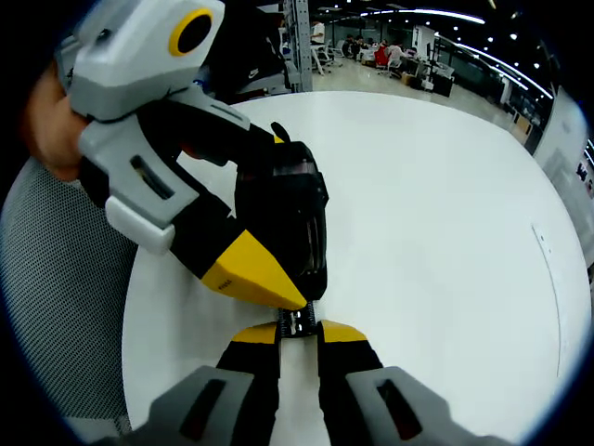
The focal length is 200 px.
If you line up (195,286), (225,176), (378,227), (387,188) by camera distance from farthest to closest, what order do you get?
1. (225,176)
2. (387,188)
3. (378,227)
4. (195,286)

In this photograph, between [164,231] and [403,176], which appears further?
[403,176]

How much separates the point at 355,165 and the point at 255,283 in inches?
7.49

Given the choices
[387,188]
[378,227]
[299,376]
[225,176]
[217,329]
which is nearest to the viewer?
[299,376]

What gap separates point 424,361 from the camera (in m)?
0.10

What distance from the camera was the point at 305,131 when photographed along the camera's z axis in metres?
0.27

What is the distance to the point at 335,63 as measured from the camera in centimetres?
370.9

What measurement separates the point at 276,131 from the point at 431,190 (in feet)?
0.76

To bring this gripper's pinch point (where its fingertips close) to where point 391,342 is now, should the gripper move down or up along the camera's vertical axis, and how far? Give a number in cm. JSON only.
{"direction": "down", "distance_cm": 1.8}

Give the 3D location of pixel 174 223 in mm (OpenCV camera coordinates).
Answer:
(-45, -2, 61)

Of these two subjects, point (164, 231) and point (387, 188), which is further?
point (387, 188)

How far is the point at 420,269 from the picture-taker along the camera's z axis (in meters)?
0.14

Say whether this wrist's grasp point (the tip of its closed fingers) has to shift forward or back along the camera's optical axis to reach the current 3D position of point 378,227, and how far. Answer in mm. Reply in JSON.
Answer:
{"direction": "forward", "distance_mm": 42}

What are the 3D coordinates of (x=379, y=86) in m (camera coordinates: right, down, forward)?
(1.474, -2.673, 2.735)

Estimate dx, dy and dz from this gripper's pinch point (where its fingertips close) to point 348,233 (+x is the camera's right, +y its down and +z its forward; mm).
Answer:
(37, -59, 40)

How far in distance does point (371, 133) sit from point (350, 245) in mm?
204

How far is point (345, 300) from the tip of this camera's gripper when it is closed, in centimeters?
3.2

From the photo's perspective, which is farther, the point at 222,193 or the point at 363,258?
the point at 222,193

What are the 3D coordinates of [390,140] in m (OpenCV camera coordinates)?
(0.135, -0.133, 0.250)

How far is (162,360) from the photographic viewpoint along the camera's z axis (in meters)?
0.11

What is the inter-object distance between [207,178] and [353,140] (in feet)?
0.67

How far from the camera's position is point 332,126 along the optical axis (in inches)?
10.82

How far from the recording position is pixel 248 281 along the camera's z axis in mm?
73

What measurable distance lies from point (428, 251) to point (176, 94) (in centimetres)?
23.0

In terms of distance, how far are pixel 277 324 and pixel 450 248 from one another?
0.17 meters

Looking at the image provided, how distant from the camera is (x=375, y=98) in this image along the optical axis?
368 mm

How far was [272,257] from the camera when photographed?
84 mm
